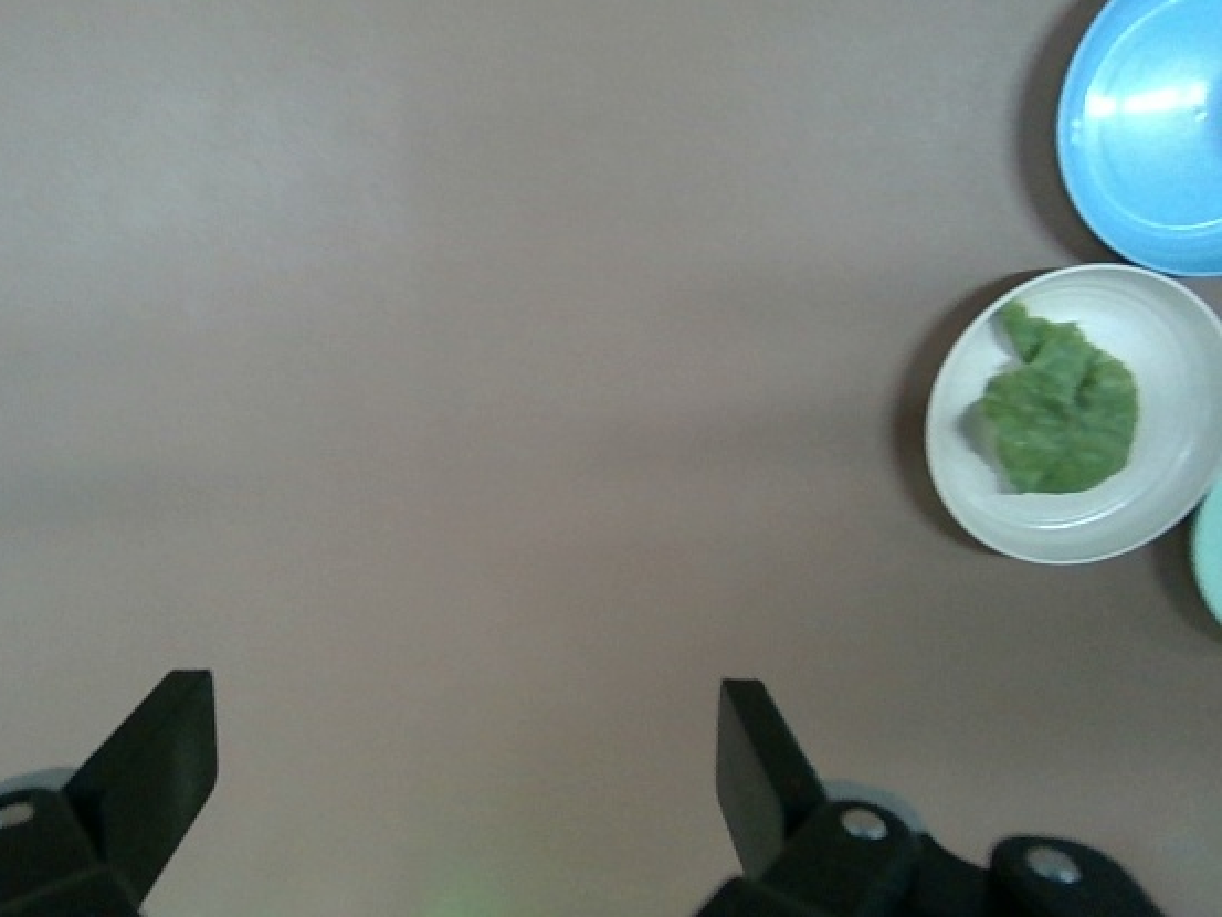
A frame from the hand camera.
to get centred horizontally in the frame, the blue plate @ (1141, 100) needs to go left.
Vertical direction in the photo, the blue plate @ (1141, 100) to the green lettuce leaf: down.
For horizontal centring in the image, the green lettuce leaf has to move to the left.
